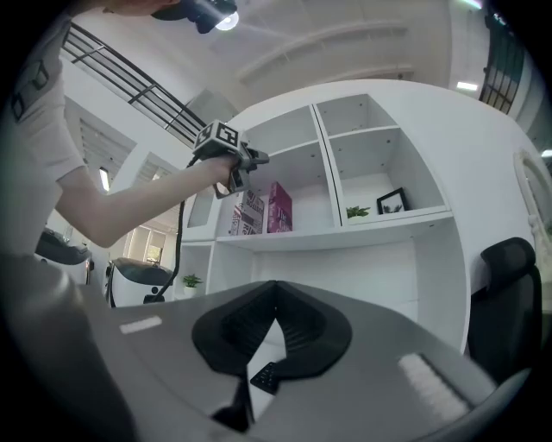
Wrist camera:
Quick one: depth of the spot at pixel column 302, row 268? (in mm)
521 millimetres

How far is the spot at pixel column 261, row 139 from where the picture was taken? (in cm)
71.3 centimetres

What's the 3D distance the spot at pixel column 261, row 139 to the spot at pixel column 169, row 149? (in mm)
1669 millimetres

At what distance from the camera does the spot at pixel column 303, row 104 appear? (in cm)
106.1 centimetres

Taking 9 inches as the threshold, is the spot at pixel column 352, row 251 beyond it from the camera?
yes

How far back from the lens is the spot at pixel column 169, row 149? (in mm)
1398 millimetres

